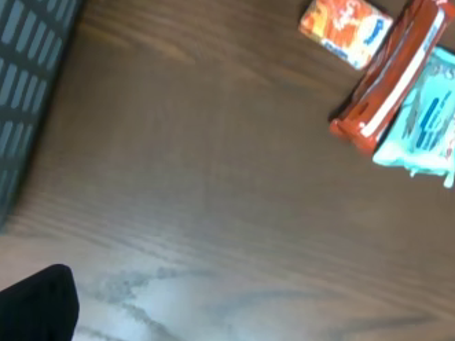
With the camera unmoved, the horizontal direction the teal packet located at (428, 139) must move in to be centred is left.
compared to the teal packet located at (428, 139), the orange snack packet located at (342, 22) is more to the left in this shot.
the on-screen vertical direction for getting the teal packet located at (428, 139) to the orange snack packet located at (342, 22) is up
